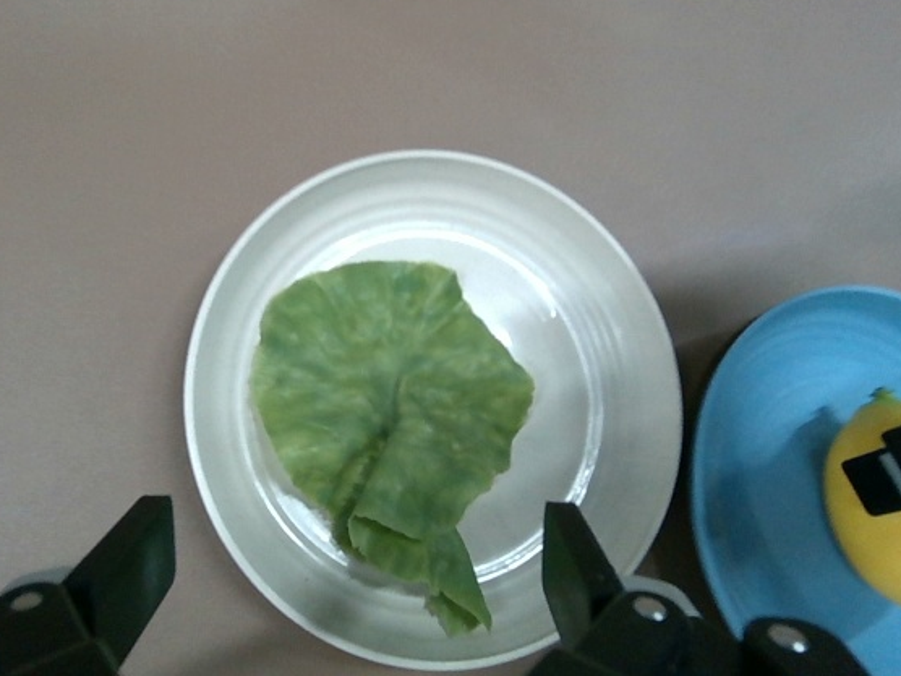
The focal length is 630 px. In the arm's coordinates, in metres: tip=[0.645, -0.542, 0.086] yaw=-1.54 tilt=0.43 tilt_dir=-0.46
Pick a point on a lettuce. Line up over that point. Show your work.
Lettuce: pixel (386, 409)
Going straight down, the gripper lands at: (331, 516)
Offset right in the picture ~ 0.021 m
Offset up in the picture ~ 0.040 m
Picture right, in the arm's axes = (cos(yaw), sin(yaw)) = (cos(-1.54), sin(-1.54)) = (0.031, -1.000)
Picture up, in the arm's axes = (-sin(yaw), cos(yaw)) = (1.000, 0.031)
Move = offset right * picture right + offset up * picture up = 0.021 * (0.031, -1.000) + 0.040 * (1.000, 0.031) = (0.041, -0.020) m
Target = tip + move = (0.645, -0.542) + (0.041, -0.020) = (0.686, -0.562) m
Length of the move = sqrt(0.041**2 + (-0.020)**2) = 0.046 m
Lined up already (within 0.02 m)? 0.046 >= 0.02, so no
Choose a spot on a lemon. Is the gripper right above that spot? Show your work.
Lemon: pixel (867, 503)
Going straight down, the gripper lands at: (331, 516)
Offset right in the picture ~ 0.206 m
Offset up in the picture ~ 0.001 m
Picture right, in the arm's axes = (cos(yaw), sin(yaw)) = (cos(-1.54), sin(-1.54)) = (0.031, -1.000)
Picture up, in the arm's axes = (-sin(yaw), cos(yaw)) = (1.000, 0.031)
Move = offset right * picture right + offset up * picture up = 0.206 * (0.031, -1.000) + 0.001 * (1.000, 0.031) = (0.007, -0.206) m
Target = tip + move = (0.645, -0.542) + (0.007, -0.206) = (0.652, -0.748) m
Length of the move = sqrt(0.007**2 + (-0.206)**2) = 0.206 m
Lined up (within 0.02 m)? 0.206 >= 0.02, so no
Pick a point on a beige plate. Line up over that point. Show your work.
Beige plate: pixel (598, 318)
Going straight down, the gripper lands at: (331, 516)
Offset right in the picture ~ 0.114 m
Offset up in the picture ~ 0.079 m
Picture right, in the arm's axes = (cos(yaw), sin(yaw)) = (cos(-1.54), sin(-1.54)) = (0.031, -1.000)
Picture up, in the arm's axes = (-sin(yaw), cos(yaw)) = (1.000, 0.031)
Move = offset right * picture right + offset up * picture up = 0.114 * (0.031, -1.000) + 0.079 * (1.000, 0.031) = (0.083, -0.112) m
Target = tip + move = (0.645, -0.542) + (0.083, -0.112) = (0.728, -0.654) m
Length of the move = sqrt(0.083**2 + (-0.112)**2) = 0.139 m
Lined up already (within 0.02 m)? 0.139 >= 0.02, so no
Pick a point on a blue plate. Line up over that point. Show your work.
Blue plate: pixel (783, 433)
Going straight down, the gripper lands at: (331, 516)
Offset right in the picture ~ 0.209 m
Offset up in the picture ~ 0.031 m
Picture right, in the arm's axes = (cos(yaw), sin(yaw)) = (cos(-1.54), sin(-1.54)) = (0.031, -1.000)
Picture up, in the arm's axes = (-sin(yaw), cos(yaw)) = (1.000, 0.031)
Move = offset right * picture right + offset up * picture up = 0.209 * (0.031, -1.000) + 0.031 * (1.000, 0.031) = (0.037, -0.208) m
Target = tip + move = (0.645, -0.542) + (0.037, -0.208) = (0.682, -0.750) m
Length of the move = sqrt(0.037**2 + (-0.208)**2) = 0.211 m
Lined up already (within 0.02 m)? 0.211 >= 0.02, so no
